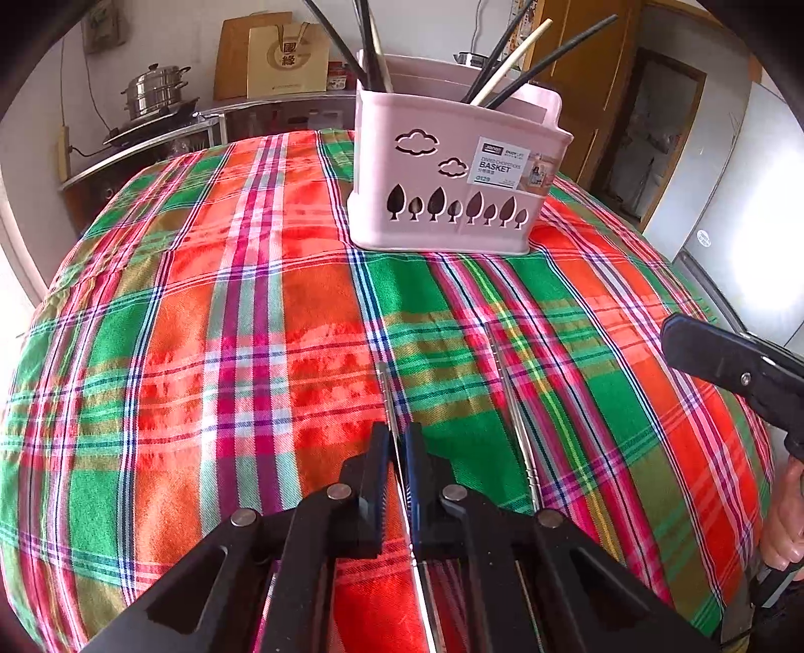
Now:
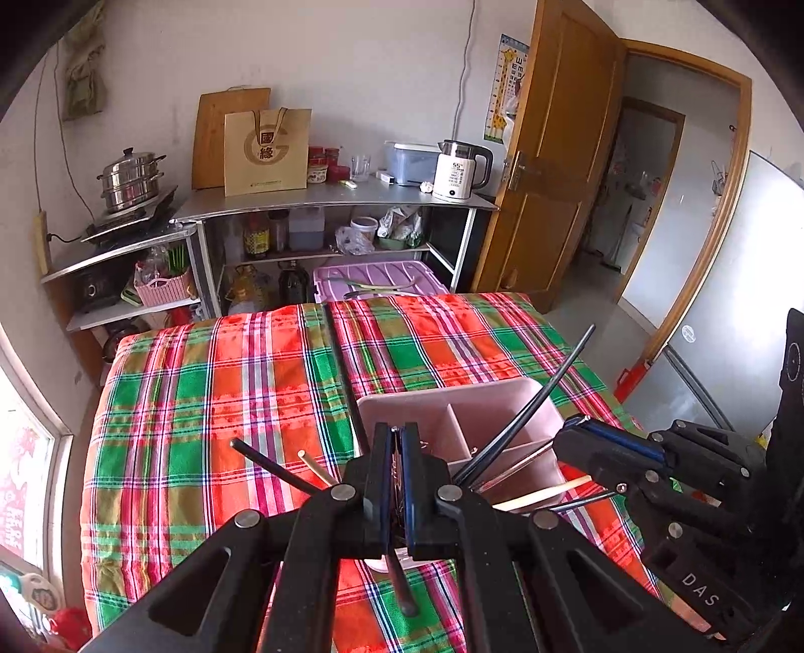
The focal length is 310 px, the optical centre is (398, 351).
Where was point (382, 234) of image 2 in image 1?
hidden
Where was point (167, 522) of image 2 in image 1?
[142, 236]
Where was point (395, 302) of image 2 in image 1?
hidden
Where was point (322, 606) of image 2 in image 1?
on the gripper
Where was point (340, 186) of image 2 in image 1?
hidden
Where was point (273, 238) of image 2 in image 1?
hidden
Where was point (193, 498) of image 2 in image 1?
[179, 214]
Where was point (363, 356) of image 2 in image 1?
hidden
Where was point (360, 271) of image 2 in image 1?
hidden
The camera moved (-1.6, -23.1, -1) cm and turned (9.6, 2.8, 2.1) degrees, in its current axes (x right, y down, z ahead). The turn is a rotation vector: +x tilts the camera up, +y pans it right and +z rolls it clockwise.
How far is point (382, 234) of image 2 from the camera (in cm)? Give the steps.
In image 1: hidden, so can't triangulate
Estimated depth ≈ 136.0 cm
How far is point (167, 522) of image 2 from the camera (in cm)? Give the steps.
In image 1: (142, 236)
Lens distortion: too large to triangulate
Estimated depth ≈ 20.4 cm
